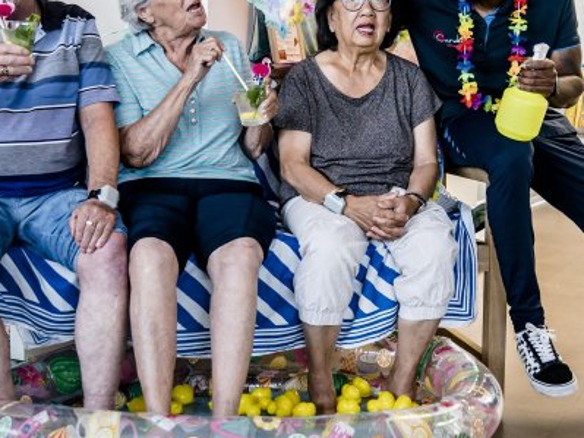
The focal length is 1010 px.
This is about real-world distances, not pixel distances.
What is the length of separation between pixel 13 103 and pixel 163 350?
69cm

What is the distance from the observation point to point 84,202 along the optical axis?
2248mm

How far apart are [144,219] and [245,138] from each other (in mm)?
426

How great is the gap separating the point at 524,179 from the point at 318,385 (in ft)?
2.44

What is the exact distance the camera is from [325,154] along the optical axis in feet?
8.30

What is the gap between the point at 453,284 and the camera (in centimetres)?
238

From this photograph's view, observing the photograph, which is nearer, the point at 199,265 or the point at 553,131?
the point at 199,265

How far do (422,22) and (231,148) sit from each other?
64 centimetres

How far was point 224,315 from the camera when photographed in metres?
2.15

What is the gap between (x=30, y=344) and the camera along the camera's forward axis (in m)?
2.63

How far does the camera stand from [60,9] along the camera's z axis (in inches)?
97.4

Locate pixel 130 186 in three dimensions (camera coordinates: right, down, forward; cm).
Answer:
(-38, -8, 244)

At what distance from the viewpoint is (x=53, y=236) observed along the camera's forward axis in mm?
2285

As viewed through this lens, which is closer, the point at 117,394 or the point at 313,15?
the point at 117,394

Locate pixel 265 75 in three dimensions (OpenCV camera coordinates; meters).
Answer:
(-0.06, -0.34, 2.39)

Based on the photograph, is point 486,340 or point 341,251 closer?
point 341,251

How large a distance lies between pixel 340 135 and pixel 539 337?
74cm

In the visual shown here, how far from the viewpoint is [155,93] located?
2.47 meters

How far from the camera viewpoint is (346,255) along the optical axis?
2288 mm

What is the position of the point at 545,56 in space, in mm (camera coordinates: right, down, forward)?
(637, -409, 2489)

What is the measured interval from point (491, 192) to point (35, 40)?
3.86 feet
